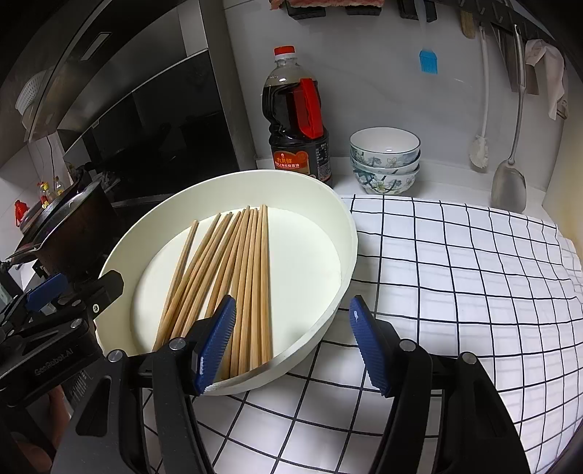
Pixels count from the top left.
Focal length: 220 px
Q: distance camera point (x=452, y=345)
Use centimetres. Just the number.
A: 16.1
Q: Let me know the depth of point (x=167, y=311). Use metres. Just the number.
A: 0.201
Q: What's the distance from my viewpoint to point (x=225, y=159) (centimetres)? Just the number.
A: 39.1
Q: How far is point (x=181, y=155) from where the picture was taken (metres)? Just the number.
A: 0.406
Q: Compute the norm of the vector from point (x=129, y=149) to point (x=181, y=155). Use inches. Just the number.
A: 7.7
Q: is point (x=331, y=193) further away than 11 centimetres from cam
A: Yes
